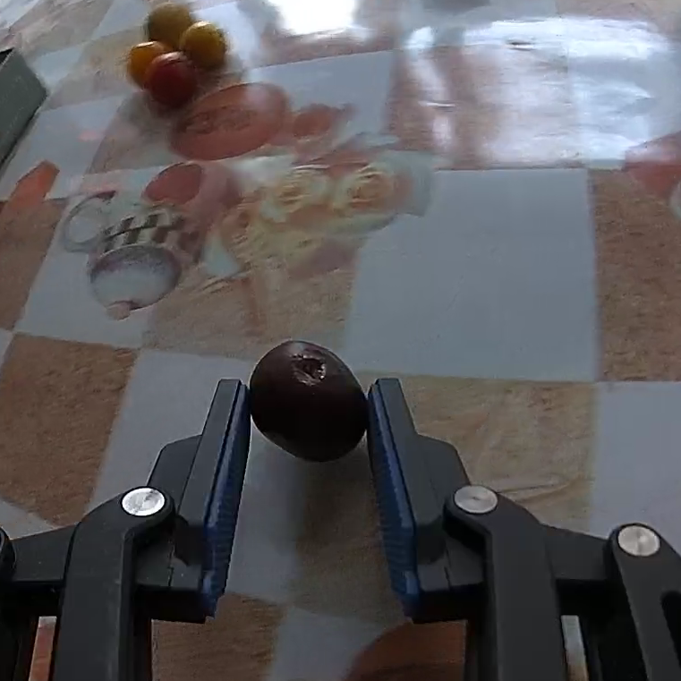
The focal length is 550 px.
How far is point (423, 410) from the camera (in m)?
0.129
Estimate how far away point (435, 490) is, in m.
0.081
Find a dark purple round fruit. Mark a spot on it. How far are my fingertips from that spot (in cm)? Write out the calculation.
Where the fingertips would meet: pixel (308, 411), depth ≈ 12.9 cm
Dark purple round fruit: pixel (305, 397), depth ≈ 11.2 cm
Ahead = object depth − fingertip depth = 11.2 − 12.9 = -1.7 cm
Right of the fingertips ≈ -0.1 cm
Down from the fingertips ≈ -0.8 cm
Straight-line distance = √(ahead² + right² + down²) = √((-1.7)² + (-0.1)² + (-0.8)²) = 1.9 cm
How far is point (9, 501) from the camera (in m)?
0.152
